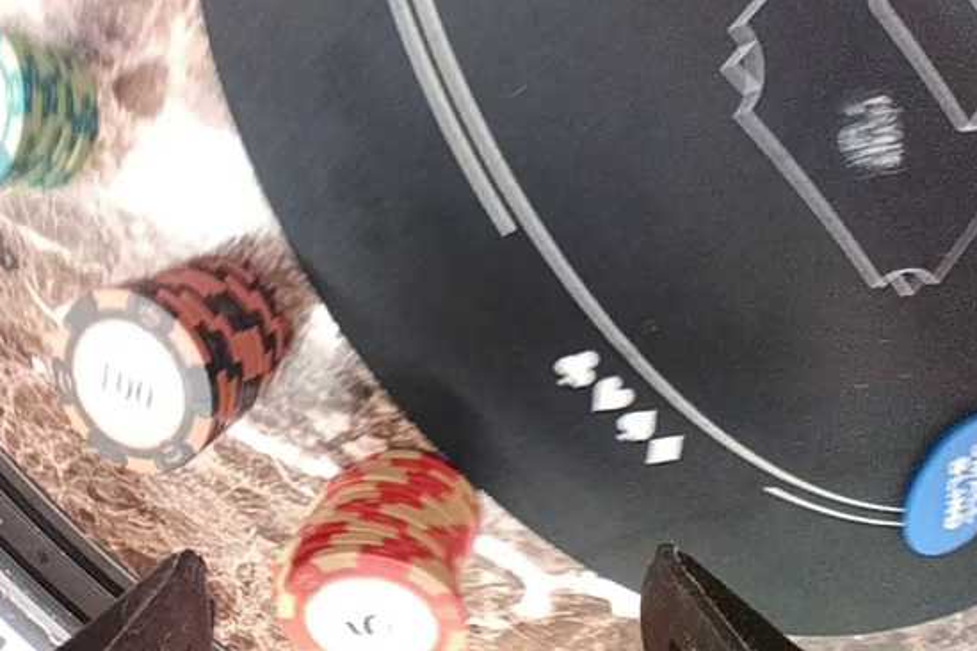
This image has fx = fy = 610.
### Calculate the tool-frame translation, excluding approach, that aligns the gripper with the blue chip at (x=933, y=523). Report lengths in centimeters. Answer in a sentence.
Move the gripper 15.7 cm to the right and 3.7 cm down.

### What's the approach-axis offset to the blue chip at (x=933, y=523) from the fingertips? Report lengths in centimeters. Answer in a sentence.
The gripper's remaining advance to be level with the blue chip at (x=933, y=523) is 2.6 cm.

